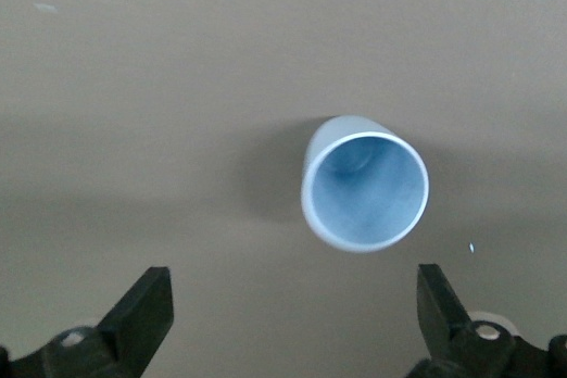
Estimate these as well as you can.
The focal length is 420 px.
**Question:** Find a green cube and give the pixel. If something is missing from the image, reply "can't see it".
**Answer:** can't see it

**Question:** Locate the cup with one point. If something is missing from the image, reply "can't see it".
**Answer:** column 363, row 189

